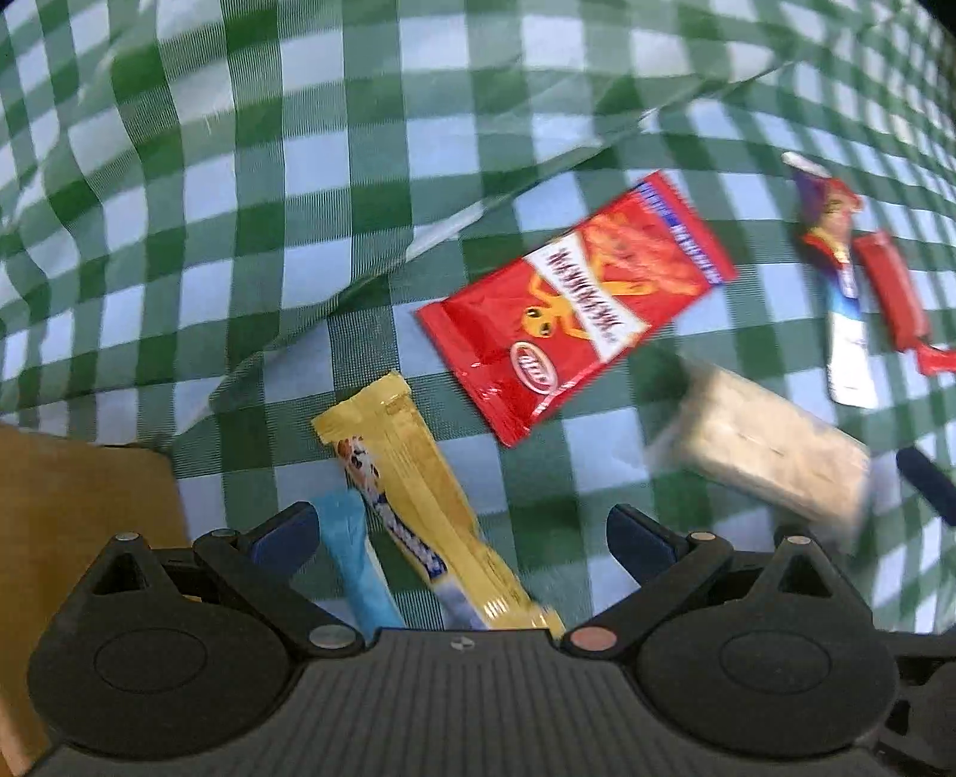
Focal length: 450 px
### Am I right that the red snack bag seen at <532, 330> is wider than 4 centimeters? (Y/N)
Y

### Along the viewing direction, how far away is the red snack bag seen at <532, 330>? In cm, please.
Approximately 16.6 centimeters

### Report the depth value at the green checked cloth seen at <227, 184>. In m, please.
Approximately 0.176 meters

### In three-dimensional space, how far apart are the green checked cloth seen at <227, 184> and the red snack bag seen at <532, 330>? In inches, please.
Approximately 6.4 inches

